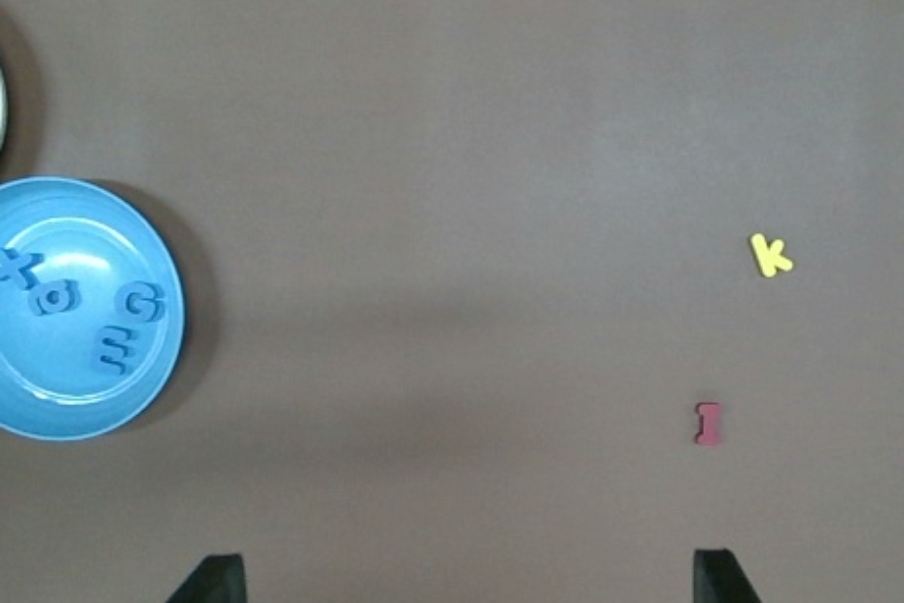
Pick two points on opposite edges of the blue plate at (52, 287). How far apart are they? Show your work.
Real span ≈ 19.7 cm
Edge pixels: (54, 179), (54, 438)
Apparent span = 438 − 179 = 259 px
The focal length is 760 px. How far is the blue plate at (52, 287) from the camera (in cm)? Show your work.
Depth = focal length × real span / apparent span = 760 × 19.7 / 259 = 57.8 cm
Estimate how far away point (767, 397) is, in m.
0.57
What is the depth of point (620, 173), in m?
0.57
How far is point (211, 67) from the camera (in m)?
0.57
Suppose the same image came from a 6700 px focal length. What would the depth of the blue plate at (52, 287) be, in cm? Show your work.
Depth = focal length × real span / apparent span = 6700 × 19.7 / 259 = 509.6 cm
